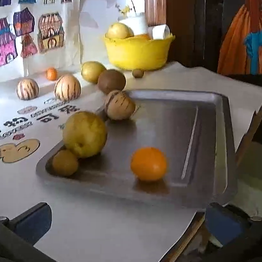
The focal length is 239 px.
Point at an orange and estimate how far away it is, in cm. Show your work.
Position in the image: (148, 164)
Endpoints: (130, 165), (167, 165)
Size in pixels = 167 - 130 = 37 px
Real size ≈ 3.5 cm
Distance from the camera = focal length * real size / size in pixels = 239 * 3.5 / 37 = 22.6 cm
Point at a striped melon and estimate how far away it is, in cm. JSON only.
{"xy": [120, 105], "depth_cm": 34.0}
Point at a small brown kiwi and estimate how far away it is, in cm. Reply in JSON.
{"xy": [65, 163], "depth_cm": 23.8}
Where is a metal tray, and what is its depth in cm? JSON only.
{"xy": [189, 198], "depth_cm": 19.7}
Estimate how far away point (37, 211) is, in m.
0.107
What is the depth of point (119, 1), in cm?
64.7
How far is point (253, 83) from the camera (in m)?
1.087
